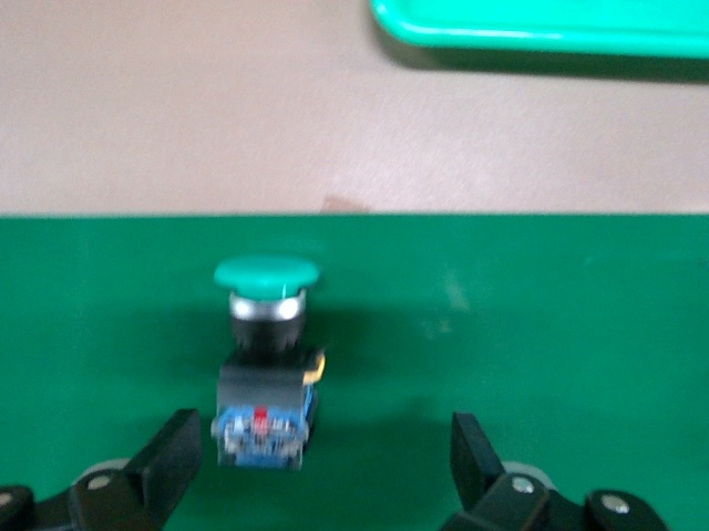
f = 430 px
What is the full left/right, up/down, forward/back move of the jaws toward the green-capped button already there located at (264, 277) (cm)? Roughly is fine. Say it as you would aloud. Two centimetres to the left, six centimetres up and one centimetre forward
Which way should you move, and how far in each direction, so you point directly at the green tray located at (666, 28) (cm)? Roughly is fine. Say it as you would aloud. Eighteen centimetres to the right and eighteen centimetres up
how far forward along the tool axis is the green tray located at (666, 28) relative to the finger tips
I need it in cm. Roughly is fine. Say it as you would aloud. Nine centimetres
